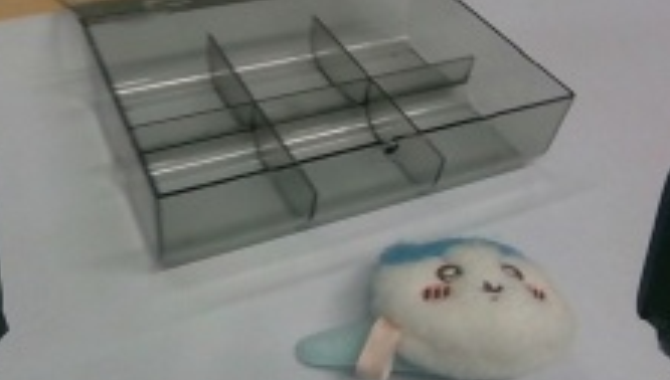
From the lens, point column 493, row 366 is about 212 millimeters away.
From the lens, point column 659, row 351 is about 253 millimeters away.
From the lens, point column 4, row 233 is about 247 millimeters away.
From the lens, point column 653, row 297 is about 89 millimeters away.
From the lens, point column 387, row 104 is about 304 millimeters away.
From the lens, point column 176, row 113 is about 309 millimeters away.
